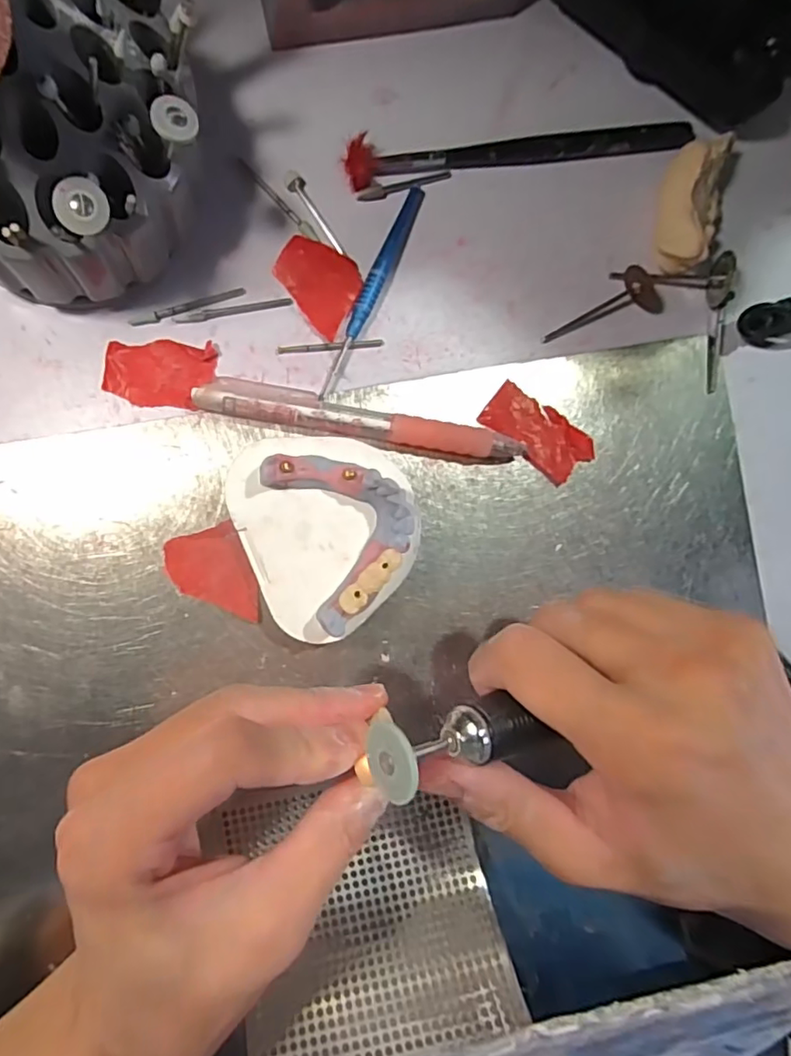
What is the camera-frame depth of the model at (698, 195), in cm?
23.5
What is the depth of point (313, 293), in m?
0.230
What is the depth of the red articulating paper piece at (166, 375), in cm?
22.7
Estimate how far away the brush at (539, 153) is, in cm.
23.6
